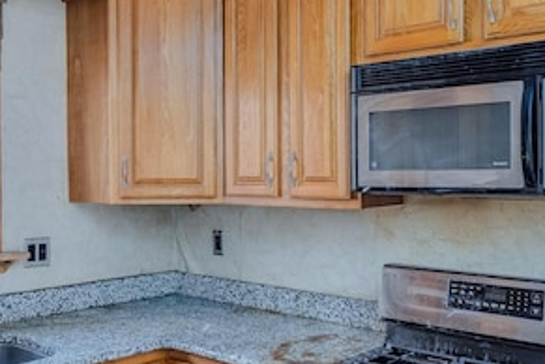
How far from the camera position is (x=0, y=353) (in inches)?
90.8

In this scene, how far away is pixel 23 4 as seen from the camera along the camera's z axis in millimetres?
2571

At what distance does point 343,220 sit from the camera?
8.39 ft

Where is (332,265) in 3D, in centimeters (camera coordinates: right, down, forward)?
(22, 31, 259)

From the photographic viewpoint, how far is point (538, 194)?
1.73 m

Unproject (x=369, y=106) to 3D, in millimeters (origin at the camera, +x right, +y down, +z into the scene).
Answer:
(290, -227, 2057)

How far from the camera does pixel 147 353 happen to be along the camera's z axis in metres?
2.24

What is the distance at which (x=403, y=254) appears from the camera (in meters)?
2.39

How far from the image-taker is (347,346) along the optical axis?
7.35 ft

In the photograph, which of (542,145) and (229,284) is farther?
(229,284)

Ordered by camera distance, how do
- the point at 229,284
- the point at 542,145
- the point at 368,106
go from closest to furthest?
the point at 542,145, the point at 368,106, the point at 229,284

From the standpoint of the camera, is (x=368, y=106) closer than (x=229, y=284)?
Yes

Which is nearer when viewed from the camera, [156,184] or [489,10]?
[489,10]

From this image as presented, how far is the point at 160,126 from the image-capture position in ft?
8.35

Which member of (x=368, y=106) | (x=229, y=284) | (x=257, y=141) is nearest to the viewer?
(x=368, y=106)

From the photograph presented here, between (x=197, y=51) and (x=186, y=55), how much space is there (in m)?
0.04

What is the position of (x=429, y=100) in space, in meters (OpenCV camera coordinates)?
(0.44, -0.23, 1.92)

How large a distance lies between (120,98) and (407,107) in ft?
3.62

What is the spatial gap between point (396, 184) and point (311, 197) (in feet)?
1.18

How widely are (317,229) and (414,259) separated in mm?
433

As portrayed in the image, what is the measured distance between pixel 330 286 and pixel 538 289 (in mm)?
809

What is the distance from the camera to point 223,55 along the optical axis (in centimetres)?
253

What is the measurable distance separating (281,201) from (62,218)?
950 millimetres
